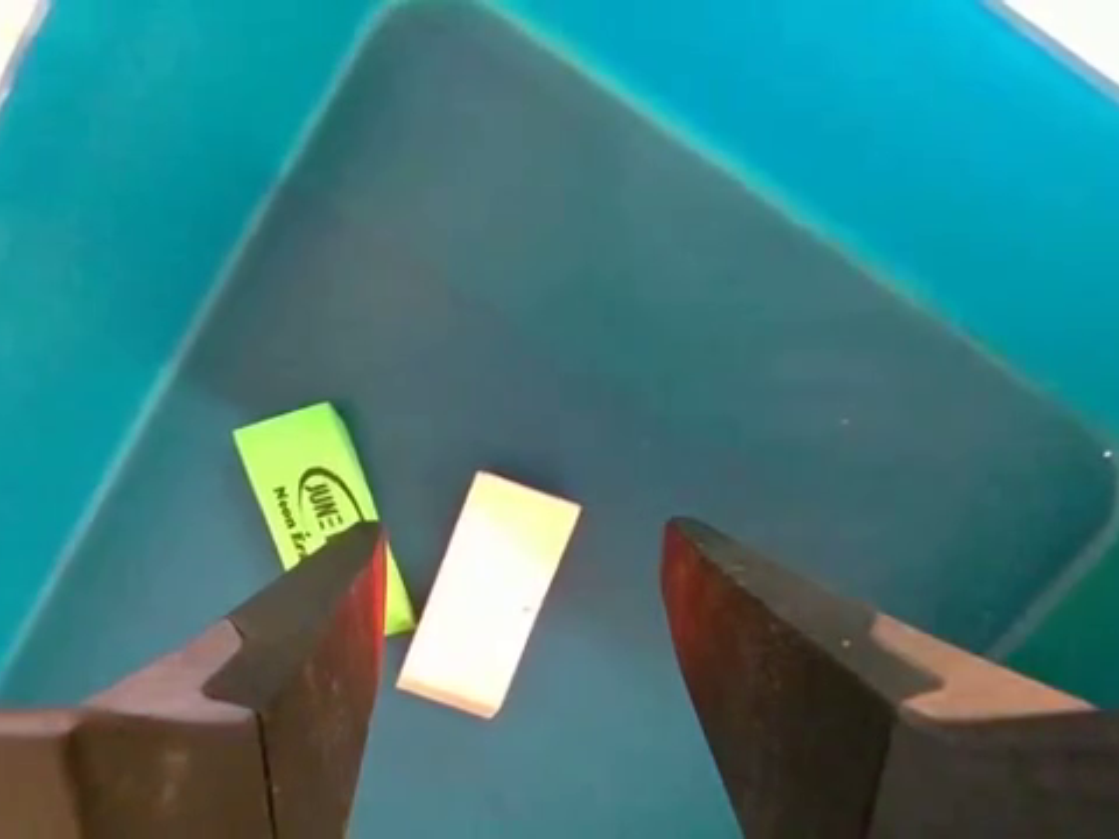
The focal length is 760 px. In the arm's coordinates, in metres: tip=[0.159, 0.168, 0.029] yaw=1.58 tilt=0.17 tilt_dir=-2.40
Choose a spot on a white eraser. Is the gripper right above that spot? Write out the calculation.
White eraser: pixel (486, 590)
Spot straight below the gripper: (539, 469)
Offset right in the image: about -0.009 m
Offset up in the image: about -0.023 m
Image right, in the arm's axes = (cos(yaw), sin(yaw)) = (cos(1.58), sin(1.58)) = (-0.009, 1.000)
Image up, in the arm's axes = (-sin(yaw), cos(yaw)) = (-1.000, -0.009)
Move = offset right * image right + offset up * image up = -0.009 * (-0.009, 1.000) + (-0.023) * (-1.000, -0.009) = (0.023, -0.009) m
Goal = tip + move = (0.159, 0.168) + (0.023, -0.009) = (0.182, 0.159) m
Length of the move = sqrt(0.023^2 + (-0.009)^2) = 0.025 m
Lined up (within 0.02 m)? 0.025 >= 0.02, so no
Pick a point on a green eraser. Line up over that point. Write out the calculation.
Green eraser: pixel (313, 506)
Spot straight below the gripper: (539, 469)
Offset right in the image: about -0.042 m
Offset up in the image: about -0.007 m
Image right, in the arm's axes = (cos(yaw), sin(yaw)) = (cos(1.58), sin(1.58)) = (-0.009, 1.000)
Image up, in the arm's axes = (-sin(yaw), cos(yaw)) = (-1.000, -0.009)
Move = offset right * image right + offset up * image up = -0.042 * (-0.009, 1.000) + (-0.007) * (-1.000, -0.009) = (0.007, -0.042) m
Goal = tip + move = (0.159, 0.168) + (0.007, -0.042) = (0.166, 0.126) m
Length of the move = sqrt(0.007^2 + (-0.042)^2) = 0.043 m
Lined up already (within 0.02 m)? 0.043 >= 0.02, so no
